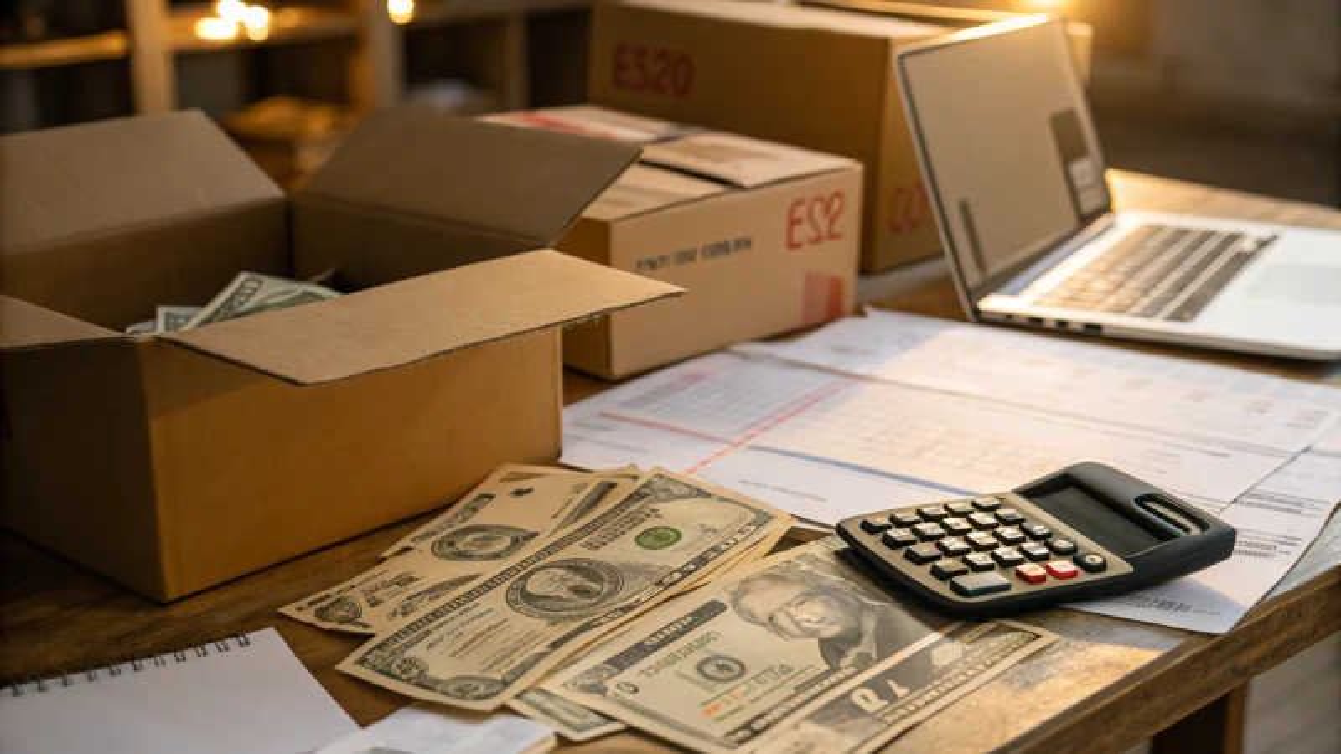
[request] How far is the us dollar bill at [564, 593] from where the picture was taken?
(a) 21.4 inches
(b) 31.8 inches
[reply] b
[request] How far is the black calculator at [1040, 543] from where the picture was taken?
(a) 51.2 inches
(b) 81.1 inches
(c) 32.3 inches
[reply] c
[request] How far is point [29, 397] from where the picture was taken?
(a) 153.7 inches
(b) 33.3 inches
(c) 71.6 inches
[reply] b
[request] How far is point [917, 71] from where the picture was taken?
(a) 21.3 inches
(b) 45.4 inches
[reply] b
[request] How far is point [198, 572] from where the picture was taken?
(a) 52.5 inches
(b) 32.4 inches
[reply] b
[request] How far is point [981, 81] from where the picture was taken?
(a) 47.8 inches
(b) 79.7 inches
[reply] a
